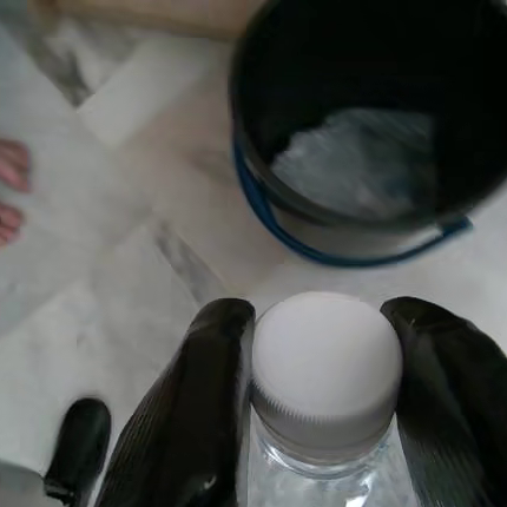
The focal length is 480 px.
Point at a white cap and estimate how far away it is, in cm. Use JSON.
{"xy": [326, 353], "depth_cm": 8.7}
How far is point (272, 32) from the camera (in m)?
0.492
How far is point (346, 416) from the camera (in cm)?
8.0
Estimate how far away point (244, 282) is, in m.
0.719
